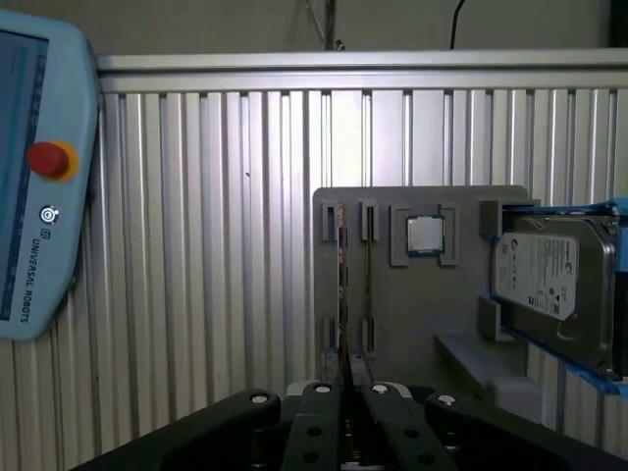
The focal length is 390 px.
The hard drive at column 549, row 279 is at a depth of 281 mm.
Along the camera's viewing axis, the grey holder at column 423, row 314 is 377 mm out.
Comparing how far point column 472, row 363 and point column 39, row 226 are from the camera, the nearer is point column 472, row 363.
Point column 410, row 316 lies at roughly 378 mm from the camera.
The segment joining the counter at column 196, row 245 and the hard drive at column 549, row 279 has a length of 307 mm.
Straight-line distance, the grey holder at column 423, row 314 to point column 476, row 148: 169 mm.
